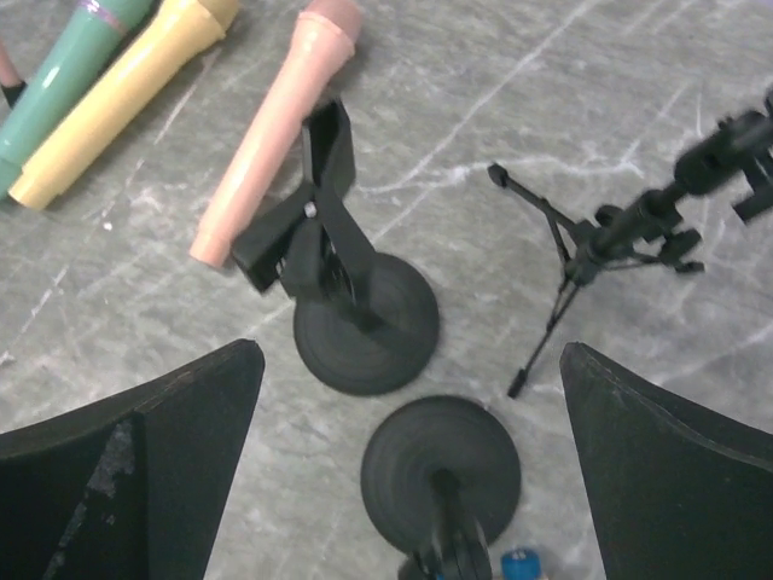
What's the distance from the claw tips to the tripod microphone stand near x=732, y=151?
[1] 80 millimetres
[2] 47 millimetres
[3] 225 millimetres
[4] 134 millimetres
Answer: [4] 134 millimetres
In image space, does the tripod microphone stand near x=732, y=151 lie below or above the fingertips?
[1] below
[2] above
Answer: [2] above
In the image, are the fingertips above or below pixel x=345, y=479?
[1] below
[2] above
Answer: [2] above
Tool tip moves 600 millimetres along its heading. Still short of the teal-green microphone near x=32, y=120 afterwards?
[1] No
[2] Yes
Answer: [1] No
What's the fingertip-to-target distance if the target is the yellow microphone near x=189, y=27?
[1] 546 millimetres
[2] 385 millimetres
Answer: [2] 385 millimetres
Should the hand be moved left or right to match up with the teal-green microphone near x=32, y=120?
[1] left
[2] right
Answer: [1] left
